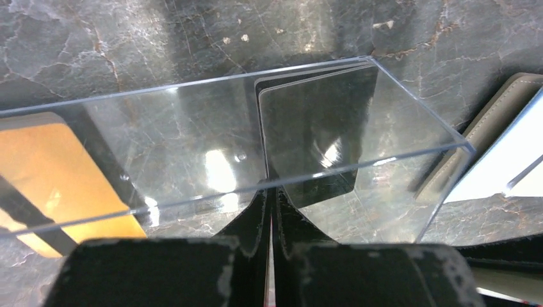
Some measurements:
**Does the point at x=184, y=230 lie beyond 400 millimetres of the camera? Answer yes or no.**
No

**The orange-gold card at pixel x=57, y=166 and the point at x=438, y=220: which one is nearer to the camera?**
orange-gold card at pixel x=57, y=166

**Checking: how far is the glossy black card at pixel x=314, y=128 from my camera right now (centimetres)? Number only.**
13.3

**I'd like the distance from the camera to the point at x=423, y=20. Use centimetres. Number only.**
11.7

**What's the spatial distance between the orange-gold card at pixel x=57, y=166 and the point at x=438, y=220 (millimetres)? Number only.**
286

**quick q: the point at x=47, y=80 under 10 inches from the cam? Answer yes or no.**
Yes

